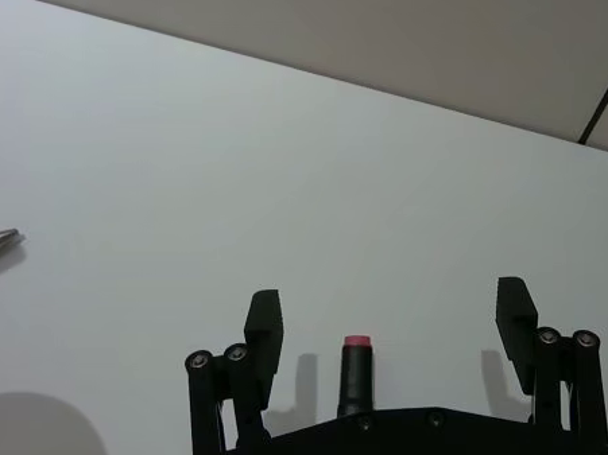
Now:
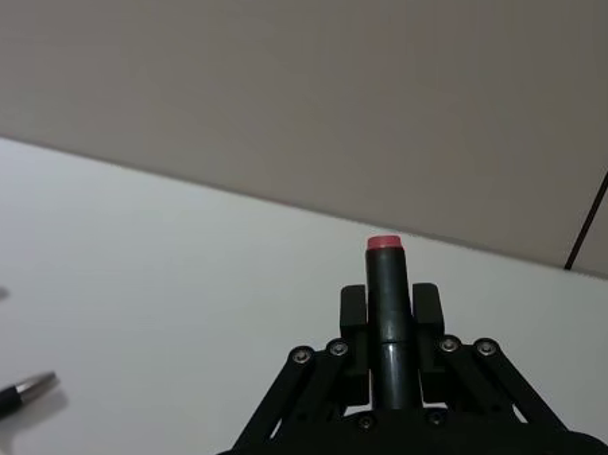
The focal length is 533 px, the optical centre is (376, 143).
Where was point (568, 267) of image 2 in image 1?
[582, 141]
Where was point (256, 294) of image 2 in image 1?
[230, 157]
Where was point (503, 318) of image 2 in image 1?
[501, 194]
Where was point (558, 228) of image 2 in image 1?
[577, 97]
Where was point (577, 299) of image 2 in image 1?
[589, 178]
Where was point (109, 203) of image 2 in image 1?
[80, 56]
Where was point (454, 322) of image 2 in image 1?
[445, 196]
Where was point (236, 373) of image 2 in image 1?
[203, 238]
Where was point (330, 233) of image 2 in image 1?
[318, 94]
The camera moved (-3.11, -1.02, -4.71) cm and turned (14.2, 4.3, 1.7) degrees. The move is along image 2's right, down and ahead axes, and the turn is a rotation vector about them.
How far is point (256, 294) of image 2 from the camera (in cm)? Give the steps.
Same point in image 1: (230, 157)
Lens distortion: small
Corrected for the turn = (230, 157) rotated by (-14.2, -4.3, -1.7) degrees = (182, 300)
Parallax in x = 182 - 256 = -74 px
Pixels from centre = 182 - 376 = -194 px
Depth = (focal length · move right - pixels from centre · move ahead) / parallax = (533 · (-3.11) - (-194) · (-4.71)) / (-74) = (-1657.63 - 913.74) / (-74) = -2571.37 / (-74) = 34.7 cm
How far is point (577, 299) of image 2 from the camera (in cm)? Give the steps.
Same point in image 1: (589, 178)
Lens distortion: small
Corrected for the turn = (589, 178) rotated by (-14.2, -4.3, -1.7) degrees = (555, 307)
Parallax in x = 555 - 577 = -22 px
Pixels from centre = 555 - 376 = 179 px
Depth = (focal length · move right - pixels from centre · move ahead) / parallax = (533 · (-3.11) - 179 · (-4.71)) / (-22) = (-1657.63 - (-843.09)) / (-22) = -814.54 / (-22) = 37.0 cm
